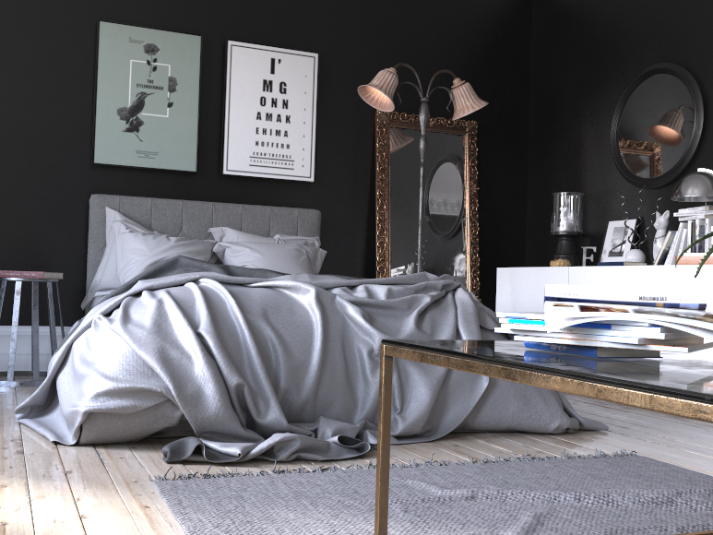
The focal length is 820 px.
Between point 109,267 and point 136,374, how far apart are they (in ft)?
8.28

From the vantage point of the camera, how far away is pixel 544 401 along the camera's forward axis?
158 inches

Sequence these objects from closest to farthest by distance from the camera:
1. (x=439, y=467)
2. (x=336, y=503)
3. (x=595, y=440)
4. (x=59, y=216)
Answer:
(x=336, y=503) → (x=439, y=467) → (x=595, y=440) → (x=59, y=216)

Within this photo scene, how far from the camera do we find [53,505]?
2.44m

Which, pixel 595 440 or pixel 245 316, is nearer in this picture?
pixel 245 316

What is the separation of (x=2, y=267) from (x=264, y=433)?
3.22m

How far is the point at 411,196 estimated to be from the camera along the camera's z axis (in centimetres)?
697

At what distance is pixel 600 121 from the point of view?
6681mm

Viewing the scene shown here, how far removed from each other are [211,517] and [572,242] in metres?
4.92

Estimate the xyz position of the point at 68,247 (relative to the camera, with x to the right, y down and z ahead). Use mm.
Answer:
(-2106, -145, 5933)

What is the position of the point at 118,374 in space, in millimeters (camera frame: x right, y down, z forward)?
(-976, 441, 3332)

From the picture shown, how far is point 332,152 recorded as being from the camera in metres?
6.78

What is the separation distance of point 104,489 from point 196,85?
13.8 ft

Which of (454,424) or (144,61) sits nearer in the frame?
(454,424)

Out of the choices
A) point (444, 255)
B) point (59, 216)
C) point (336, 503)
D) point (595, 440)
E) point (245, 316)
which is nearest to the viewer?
point (336, 503)

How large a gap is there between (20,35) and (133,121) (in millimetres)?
972

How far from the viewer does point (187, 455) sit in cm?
306

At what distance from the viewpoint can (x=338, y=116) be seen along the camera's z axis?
6802mm

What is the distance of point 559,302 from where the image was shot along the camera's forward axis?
162cm

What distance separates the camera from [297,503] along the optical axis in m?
2.55

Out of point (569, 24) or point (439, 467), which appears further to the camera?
point (569, 24)

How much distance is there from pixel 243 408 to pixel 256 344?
300 millimetres

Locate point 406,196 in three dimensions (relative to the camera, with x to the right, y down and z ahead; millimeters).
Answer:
(421, -599, 6954)
